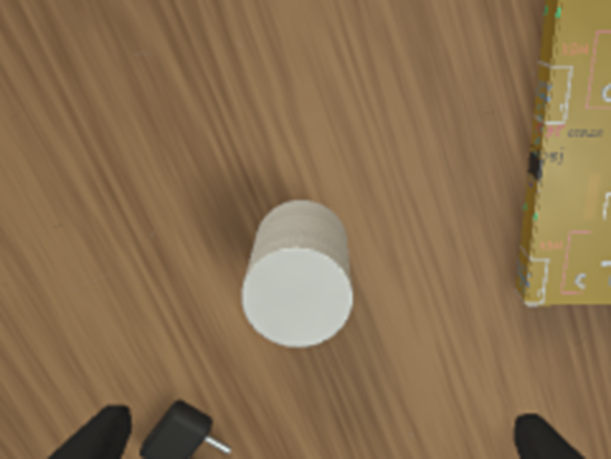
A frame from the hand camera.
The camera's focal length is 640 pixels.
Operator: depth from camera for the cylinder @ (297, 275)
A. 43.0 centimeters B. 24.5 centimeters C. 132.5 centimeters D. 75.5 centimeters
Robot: B
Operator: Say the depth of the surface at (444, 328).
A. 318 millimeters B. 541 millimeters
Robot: A
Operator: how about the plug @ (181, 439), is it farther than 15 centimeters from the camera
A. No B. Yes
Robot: B
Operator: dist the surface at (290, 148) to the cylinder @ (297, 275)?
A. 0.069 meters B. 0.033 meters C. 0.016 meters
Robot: A
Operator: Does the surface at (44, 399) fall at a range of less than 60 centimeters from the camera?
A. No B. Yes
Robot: B
